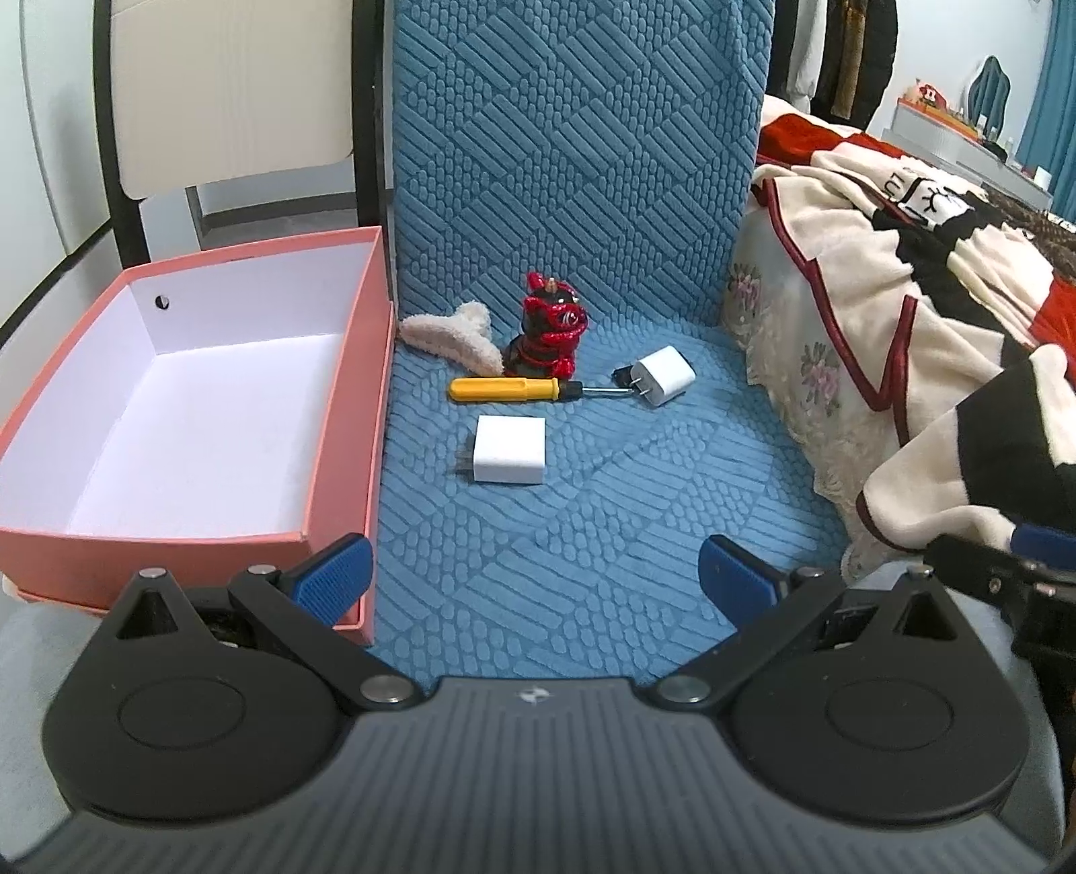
Any idea how wide the white square charger block is in centimetres?
5.1 centimetres
Is the white square charger block or is the yellow-handled screwdriver the farther one from the camera?
the yellow-handled screwdriver
what is distance of the blue quilted chair seat to the camera
Answer in centimetres.
36.7 centimetres
